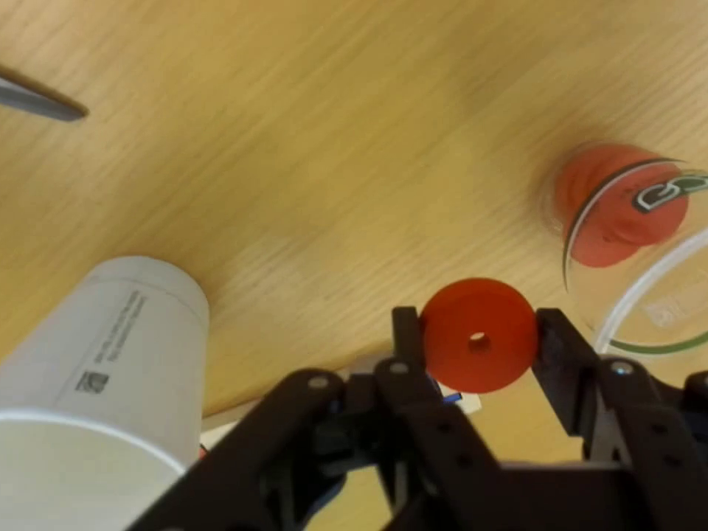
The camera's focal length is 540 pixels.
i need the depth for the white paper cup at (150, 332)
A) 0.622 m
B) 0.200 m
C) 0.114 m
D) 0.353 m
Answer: B)
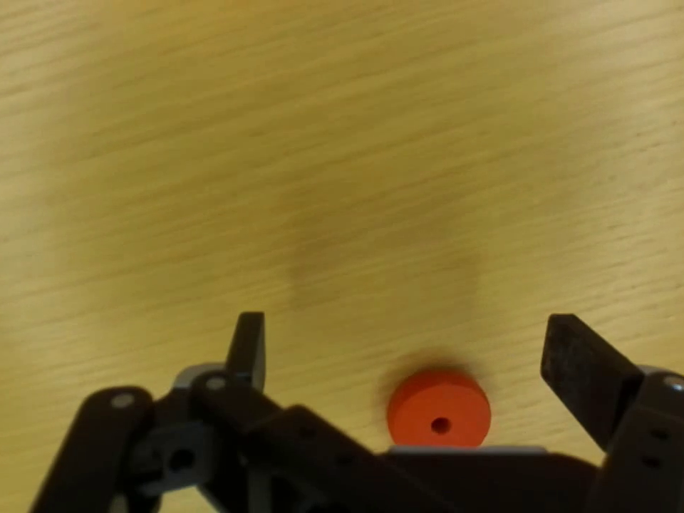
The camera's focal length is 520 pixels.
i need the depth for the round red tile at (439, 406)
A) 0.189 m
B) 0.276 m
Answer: A)
